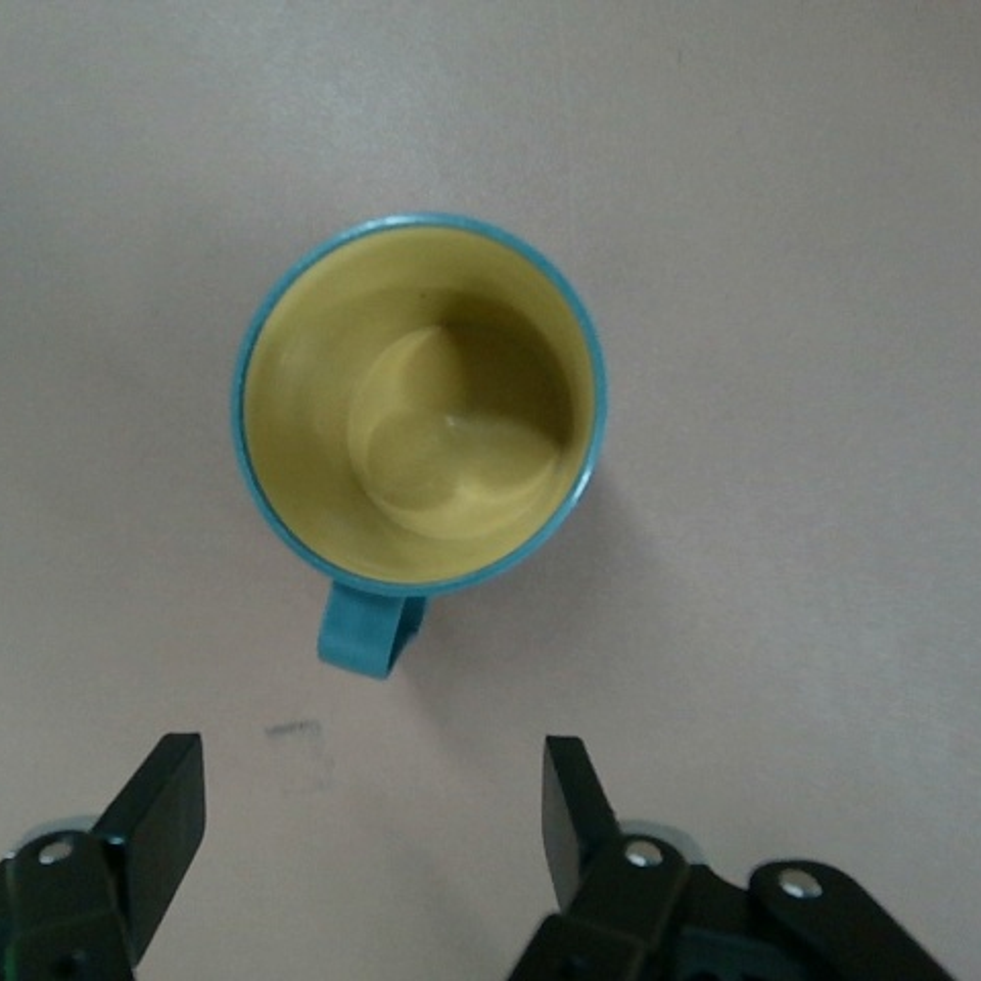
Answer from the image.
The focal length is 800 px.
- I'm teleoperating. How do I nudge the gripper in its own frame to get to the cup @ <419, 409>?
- It's 10 millimeters right, 83 millimeters up and 109 millimeters forward.
